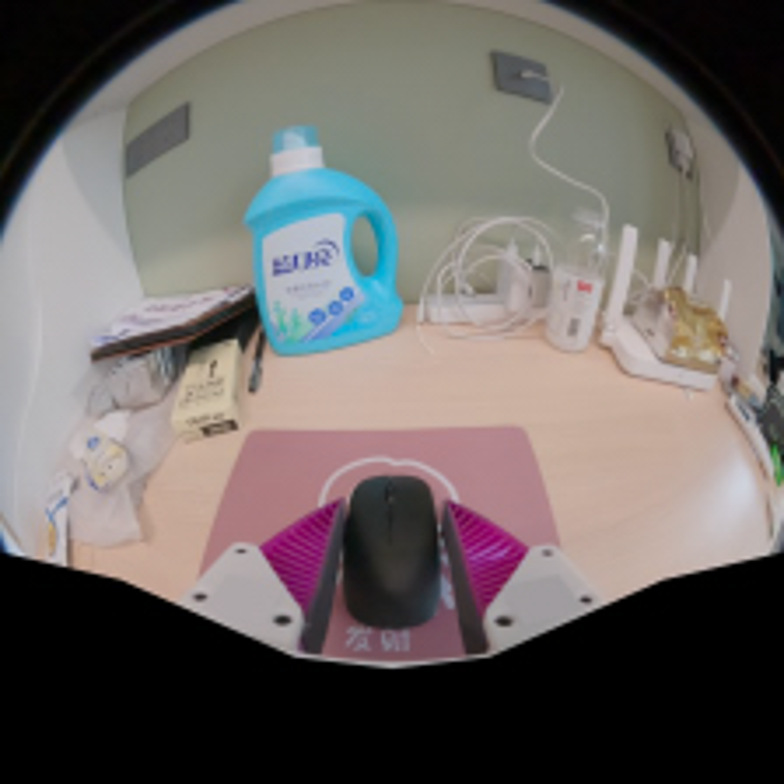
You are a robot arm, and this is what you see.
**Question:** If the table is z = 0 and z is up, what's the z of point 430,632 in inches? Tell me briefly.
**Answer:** Point 430,632 is 0.0 in above the table.

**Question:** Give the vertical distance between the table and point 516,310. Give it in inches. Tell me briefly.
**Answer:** Measured up from the table, point 516,310 is at 1.1 in.

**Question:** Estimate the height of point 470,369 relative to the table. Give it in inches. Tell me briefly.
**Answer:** Measured up from the table, point 470,369 is at 0.0 in.

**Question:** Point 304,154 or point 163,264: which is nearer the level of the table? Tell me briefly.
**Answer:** The one that's lower is point 163,264.

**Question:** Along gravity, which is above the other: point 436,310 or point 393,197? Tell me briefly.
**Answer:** Of point 436,310 and point 393,197, point 393,197 is higher.

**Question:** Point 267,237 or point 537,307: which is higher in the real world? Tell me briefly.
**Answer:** The one that's higher is point 267,237.

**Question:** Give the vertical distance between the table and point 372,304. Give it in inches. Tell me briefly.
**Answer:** Measured up from the table, point 372,304 is at 1.9 in.

